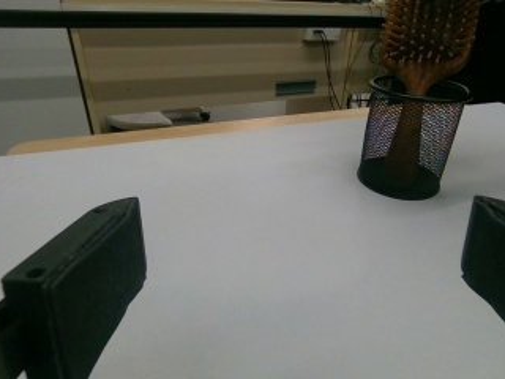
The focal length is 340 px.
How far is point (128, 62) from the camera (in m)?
1.288
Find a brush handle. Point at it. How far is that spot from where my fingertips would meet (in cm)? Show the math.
Where the fingertips would meet: pixel (296, 209), depth ~ 11.2 cm
Brush handle: pixel (401, 169), depth ~ 31.4 cm
Forward = object depth - fingertip depth = 31.4 - 11.2 = 20.2 cm
Right of the fingertips ~ 11.6 cm
Down from the fingertips ~ -2.4 cm
Straight-line distance = sqrt(forward**2 + right**2 + down**2) = sqrt(20.2**2 + 11.6**2 + (-2.4)**2) = 23.4 cm
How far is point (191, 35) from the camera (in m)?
1.324
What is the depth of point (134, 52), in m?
1.278
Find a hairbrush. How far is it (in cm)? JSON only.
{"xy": [428, 30], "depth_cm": 31.2}
